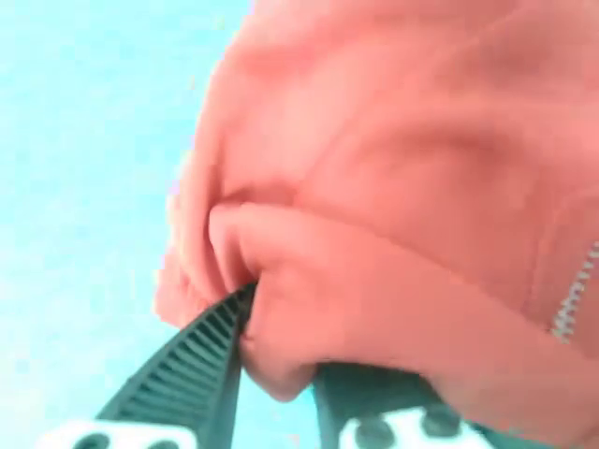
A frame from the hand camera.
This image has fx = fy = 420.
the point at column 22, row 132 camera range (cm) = 24.9
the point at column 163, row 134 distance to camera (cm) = 23.0
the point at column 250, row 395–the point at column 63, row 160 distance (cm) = 16.8
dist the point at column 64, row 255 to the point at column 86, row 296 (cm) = 2.7
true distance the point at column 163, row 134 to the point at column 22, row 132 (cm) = 9.0
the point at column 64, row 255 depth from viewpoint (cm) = 24.2
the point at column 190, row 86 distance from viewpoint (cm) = 22.7
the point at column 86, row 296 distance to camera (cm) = 23.8
